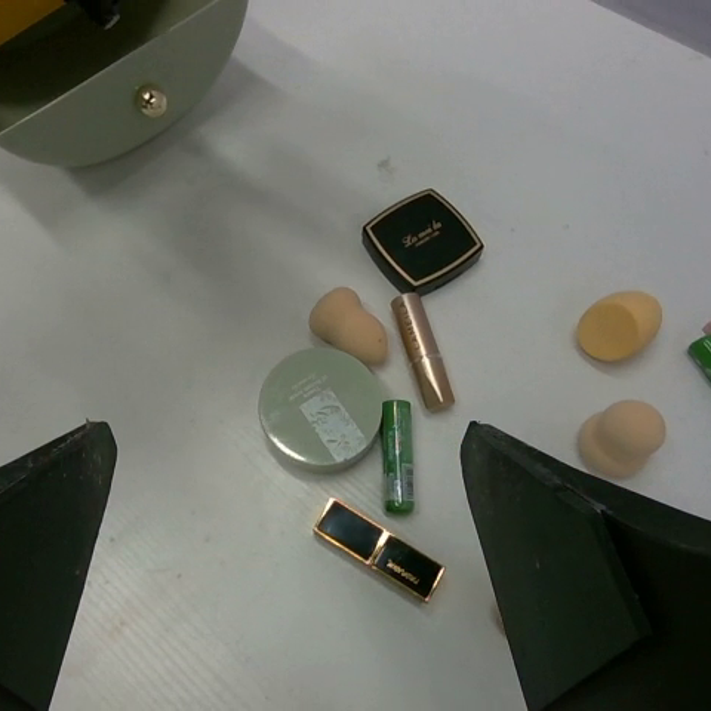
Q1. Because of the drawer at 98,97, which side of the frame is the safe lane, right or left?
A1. Right.

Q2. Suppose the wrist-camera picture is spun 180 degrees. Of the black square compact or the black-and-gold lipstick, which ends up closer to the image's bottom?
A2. The black square compact.

